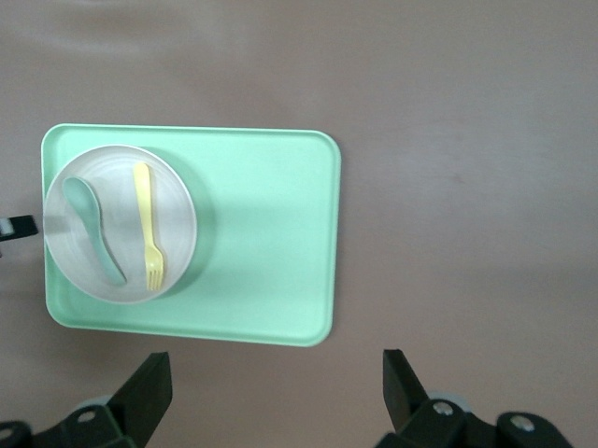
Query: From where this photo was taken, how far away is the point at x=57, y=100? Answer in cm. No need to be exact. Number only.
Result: 46
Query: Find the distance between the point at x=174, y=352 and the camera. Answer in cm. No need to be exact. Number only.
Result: 48
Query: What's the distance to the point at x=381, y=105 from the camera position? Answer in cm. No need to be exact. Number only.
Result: 43
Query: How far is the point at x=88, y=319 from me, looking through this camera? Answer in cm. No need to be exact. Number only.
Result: 49
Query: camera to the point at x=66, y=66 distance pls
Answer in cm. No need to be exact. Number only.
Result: 46
